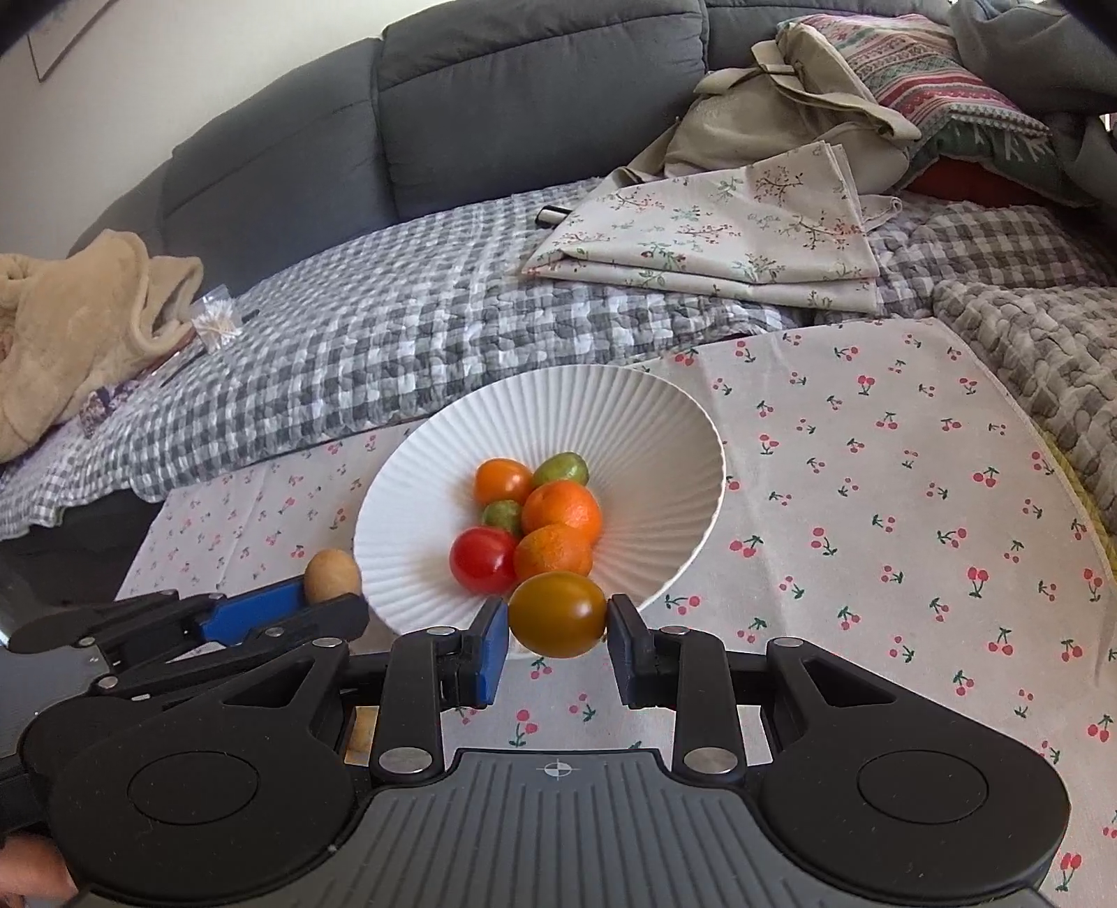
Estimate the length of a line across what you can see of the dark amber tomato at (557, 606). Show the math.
True span ≈ 2.4 cm
Edges: (557, 570), (557, 658)
Apparent span = 658 − 570 = 88 px
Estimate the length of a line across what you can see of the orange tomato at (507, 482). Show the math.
True span ≈ 3.5 cm
Edges: (474, 482), (531, 482)
Apparent span = 531 − 474 = 57 px
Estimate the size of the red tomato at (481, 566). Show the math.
True span ≈ 3.5 cm
Edges: (479, 595), (485, 527)
Apparent span = √((485 − 479)² + (595 − 527)²) = 68 px
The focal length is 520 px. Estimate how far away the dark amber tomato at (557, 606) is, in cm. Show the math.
Distance = focal length × true span / apparent span = 520 × 2.4 / 88 = 14.2 cm
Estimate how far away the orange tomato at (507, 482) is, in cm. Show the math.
Distance = focal length × true span / apparent span = 520 × 3.5 / 57 = 31.9 cm
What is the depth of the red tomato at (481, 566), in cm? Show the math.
Distance = focal length × true span / apparent span = 520 × 3.5 / 68 = 26.8 cm
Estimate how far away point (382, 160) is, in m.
0.792
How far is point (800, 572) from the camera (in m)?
0.247
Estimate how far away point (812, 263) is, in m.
0.364
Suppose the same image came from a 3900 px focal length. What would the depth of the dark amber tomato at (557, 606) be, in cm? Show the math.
Distance = focal length × true span / apparent span = 3900 × 2.4 / 88 = 106.4 cm
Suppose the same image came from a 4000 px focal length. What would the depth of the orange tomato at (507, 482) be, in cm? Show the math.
Distance = focal length × true span / apparent span = 4000 × 3.5 / 57 = 245.6 cm
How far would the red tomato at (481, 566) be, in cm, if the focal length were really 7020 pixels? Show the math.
Distance = focal length × true span / apparent span = 7020 × 3.5 / 68 = 361.3 cm
